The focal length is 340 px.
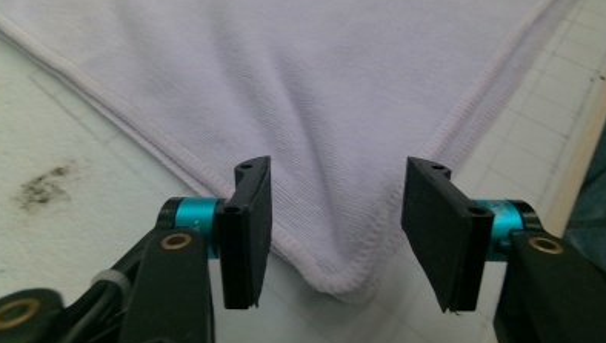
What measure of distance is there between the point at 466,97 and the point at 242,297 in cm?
15.0

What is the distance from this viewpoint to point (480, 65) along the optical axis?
0.181 meters

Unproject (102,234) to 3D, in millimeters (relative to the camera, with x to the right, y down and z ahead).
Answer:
(-77, 24, 129)

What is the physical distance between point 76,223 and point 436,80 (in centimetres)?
17.8

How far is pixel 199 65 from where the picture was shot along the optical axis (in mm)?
181

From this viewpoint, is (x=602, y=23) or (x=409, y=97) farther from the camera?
(x=602, y=23)

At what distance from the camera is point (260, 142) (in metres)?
0.153

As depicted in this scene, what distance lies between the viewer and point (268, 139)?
15.4cm

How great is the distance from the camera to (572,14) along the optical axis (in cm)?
20.8

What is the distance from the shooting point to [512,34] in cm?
19.6

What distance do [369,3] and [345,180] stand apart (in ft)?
0.443

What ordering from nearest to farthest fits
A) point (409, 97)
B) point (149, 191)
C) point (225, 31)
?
point (149, 191), point (409, 97), point (225, 31)

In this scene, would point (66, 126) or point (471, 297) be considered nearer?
point (471, 297)

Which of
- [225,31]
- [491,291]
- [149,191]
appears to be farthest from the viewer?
[225,31]

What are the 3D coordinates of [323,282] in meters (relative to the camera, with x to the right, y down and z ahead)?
(0.007, 0.039, 0.118)

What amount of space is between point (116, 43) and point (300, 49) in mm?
106

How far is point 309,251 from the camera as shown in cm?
12.5

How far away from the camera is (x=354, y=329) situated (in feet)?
0.363

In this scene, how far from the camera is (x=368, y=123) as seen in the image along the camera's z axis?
15.9 centimetres

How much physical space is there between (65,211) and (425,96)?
170 mm

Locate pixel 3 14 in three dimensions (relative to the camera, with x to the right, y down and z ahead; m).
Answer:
(-0.185, -0.097, 0.206)

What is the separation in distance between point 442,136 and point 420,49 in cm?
6.3

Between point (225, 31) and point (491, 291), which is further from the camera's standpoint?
point (225, 31)
